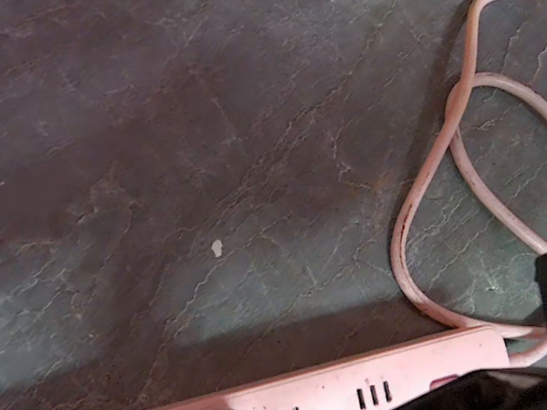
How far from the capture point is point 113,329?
0.215 metres

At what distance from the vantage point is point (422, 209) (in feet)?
0.925

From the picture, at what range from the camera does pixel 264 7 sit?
278 millimetres

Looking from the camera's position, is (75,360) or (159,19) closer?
(75,360)

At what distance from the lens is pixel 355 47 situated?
29.3cm

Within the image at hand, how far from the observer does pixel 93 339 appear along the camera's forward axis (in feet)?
0.692

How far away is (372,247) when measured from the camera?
0.266 m

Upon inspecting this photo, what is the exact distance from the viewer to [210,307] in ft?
0.758

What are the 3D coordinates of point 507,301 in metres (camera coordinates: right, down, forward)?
(0.127, 0.050, 0.287)

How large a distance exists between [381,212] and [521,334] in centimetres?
9.5

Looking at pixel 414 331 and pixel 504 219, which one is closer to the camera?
pixel 414 331

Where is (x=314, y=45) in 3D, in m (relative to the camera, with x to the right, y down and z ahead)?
(0.021, -0.081, 0.283)

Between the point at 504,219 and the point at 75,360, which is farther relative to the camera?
the point at 504,219

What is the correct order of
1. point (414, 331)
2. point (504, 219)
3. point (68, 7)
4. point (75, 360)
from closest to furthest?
point (75, 360) < point (68, 7) < point (414, 331) < point (504, 219)

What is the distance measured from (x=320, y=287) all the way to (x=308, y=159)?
0.062m

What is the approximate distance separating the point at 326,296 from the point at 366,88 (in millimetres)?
111

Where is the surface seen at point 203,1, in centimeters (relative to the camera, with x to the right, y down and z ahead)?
(-3.7, -9.8, 26.7)

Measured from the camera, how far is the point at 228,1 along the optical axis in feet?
0.891

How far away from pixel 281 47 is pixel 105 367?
6.83 inches

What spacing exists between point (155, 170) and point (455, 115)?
0.164 m

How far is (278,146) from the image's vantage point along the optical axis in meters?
0.262

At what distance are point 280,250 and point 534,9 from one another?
0.777ft

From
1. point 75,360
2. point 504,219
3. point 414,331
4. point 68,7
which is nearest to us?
point 75,360
